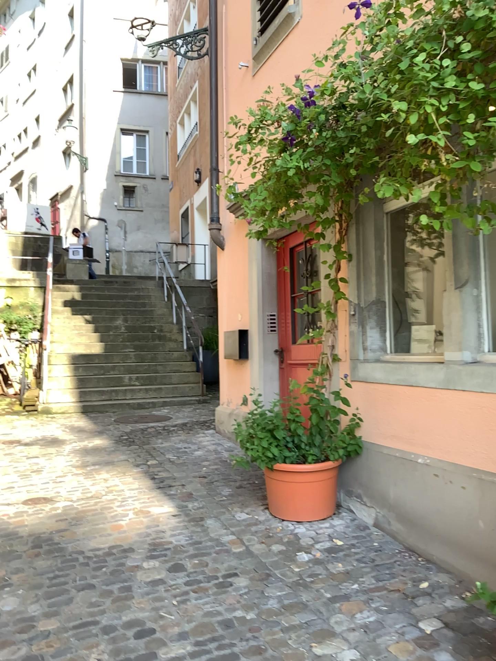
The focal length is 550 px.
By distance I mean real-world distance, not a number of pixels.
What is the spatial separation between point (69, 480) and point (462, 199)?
10.7 feet

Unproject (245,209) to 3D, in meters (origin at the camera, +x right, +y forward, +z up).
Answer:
(-0.02, 3.29, 0.71)

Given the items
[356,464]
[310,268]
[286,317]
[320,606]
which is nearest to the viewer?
[320,606]

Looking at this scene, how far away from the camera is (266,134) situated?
10.9 feet

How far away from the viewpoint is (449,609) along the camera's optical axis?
91.7 inches

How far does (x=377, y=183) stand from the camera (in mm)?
2443

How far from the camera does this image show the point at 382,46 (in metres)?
2.25

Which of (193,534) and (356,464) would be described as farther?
(356,464)

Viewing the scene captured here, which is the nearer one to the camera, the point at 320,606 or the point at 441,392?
the point at 320,606

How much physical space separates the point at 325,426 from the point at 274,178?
5.17 feet

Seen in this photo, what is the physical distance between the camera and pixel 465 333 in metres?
2.71

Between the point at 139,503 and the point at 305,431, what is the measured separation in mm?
1187

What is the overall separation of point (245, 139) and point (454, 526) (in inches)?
96.2

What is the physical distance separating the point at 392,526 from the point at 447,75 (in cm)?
228

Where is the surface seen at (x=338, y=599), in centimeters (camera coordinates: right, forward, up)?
(40, 244, -120)

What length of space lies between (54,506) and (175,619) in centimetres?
159

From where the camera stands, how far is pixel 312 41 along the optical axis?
4098 mm

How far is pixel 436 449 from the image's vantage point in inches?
111

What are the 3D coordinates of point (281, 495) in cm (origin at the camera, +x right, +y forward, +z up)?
(20, 336, -102)

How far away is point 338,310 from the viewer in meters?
3.59

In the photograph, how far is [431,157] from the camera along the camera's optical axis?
2.30 m

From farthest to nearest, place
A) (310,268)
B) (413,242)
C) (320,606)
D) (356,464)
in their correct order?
1. (310,268)
2. (413,242)
3. (356,464)
4. (320,606)
